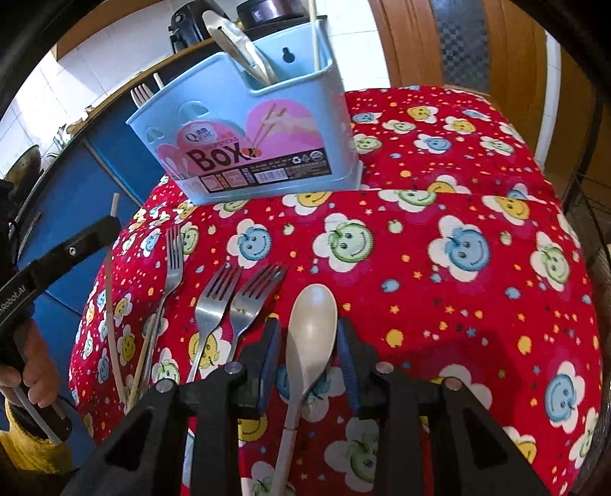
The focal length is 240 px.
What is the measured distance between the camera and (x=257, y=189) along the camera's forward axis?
193 millimetres

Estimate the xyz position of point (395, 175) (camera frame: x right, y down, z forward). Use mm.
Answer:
(78, -78, 183)

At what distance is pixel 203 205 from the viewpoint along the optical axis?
222mm

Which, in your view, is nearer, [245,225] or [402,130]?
[245,225]

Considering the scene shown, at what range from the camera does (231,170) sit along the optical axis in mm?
177

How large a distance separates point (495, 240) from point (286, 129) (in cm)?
15.2

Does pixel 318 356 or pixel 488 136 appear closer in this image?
pixel 318 356

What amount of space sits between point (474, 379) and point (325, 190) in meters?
0.16

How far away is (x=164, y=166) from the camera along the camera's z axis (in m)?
0.19

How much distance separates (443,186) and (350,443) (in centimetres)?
18.3

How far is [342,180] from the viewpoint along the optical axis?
0.564 feet

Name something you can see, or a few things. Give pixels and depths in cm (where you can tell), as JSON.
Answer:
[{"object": "beige spoon", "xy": [311, 324], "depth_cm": 12.2}, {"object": "red smiley tablecloth", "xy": [458, 267], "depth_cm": 11.4}, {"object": "box", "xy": [248, 145], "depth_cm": 15.1}, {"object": "chopstick", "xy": [113, 202]}]

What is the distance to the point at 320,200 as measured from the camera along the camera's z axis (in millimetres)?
165

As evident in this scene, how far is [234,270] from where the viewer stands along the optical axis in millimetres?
172

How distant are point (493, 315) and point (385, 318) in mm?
62

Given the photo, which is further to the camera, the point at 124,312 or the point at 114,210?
the point at 124,312

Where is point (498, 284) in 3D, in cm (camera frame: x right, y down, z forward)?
(10.8, 1.1, 9.8)

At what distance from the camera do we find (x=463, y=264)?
0.11 meters
